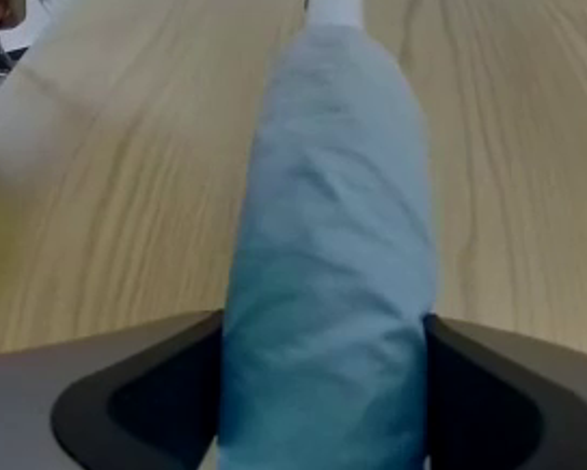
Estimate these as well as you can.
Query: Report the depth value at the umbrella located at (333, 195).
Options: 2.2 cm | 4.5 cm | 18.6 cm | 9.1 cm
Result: 9.1 cm
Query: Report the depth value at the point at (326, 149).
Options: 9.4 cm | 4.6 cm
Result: 9.4 cm
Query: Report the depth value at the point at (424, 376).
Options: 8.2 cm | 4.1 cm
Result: 8.2 cm
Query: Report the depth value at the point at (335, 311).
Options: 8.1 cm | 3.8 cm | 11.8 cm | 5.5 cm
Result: 8.1 cm
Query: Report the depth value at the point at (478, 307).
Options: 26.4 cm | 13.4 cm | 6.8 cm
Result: 13.4 cm
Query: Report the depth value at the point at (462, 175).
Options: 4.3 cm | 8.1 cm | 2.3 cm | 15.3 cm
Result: 15.3 cm
